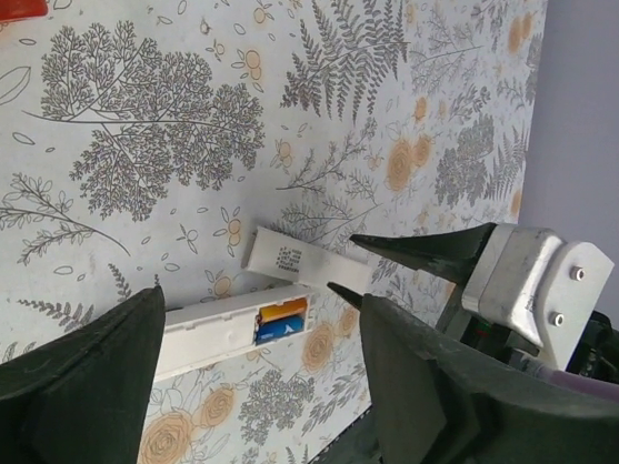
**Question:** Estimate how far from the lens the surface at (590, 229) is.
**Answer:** It's roughly 28.3 in from the lens.

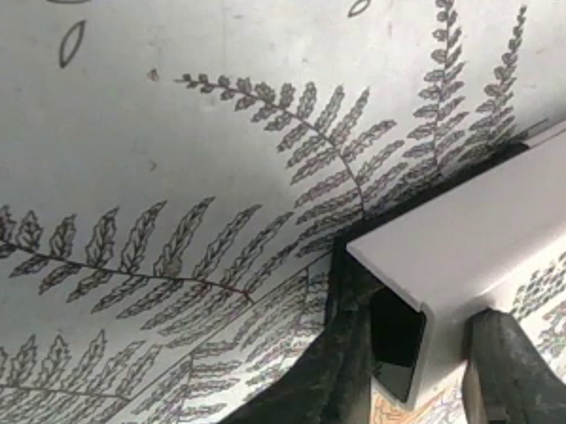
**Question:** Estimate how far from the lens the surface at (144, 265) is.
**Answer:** It's roughly 4.7 in from the lens.

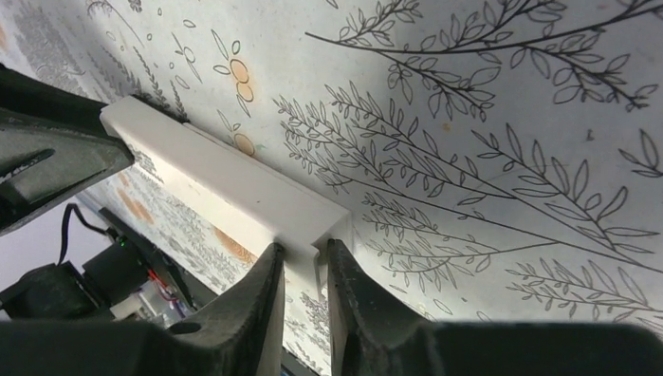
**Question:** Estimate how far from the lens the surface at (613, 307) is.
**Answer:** It's roughly 3.9 in from the lens.

